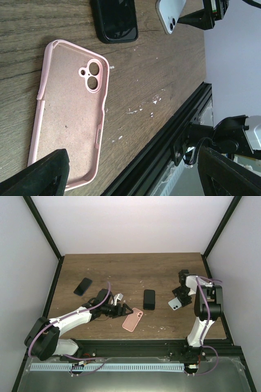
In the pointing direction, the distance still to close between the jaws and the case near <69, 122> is 75 millimeters.
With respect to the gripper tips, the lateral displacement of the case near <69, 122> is 69 millimeters to the left.
